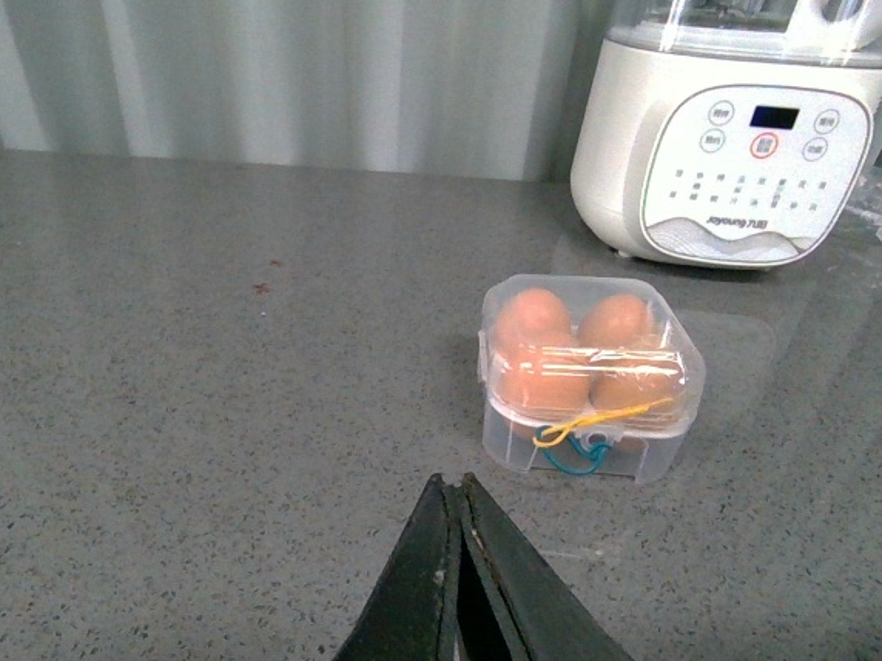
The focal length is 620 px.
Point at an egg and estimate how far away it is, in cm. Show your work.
Position in the image: (534, 315)
Opposite edges: (493, 327), (566, 309)
Span in the image = √((566 − 493)² + (327 − 309)²) = 75 px
Actual span ≈ 4.0 cm
Depth = focal length × actual span ÷ span in the image = 620 × 4.0 ÷ 75 = 33.1 cm
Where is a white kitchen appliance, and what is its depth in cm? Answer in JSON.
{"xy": [725, 145], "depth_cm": 44.2}
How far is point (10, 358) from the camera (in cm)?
36.5
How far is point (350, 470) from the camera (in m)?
0.292
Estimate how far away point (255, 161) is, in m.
0.757
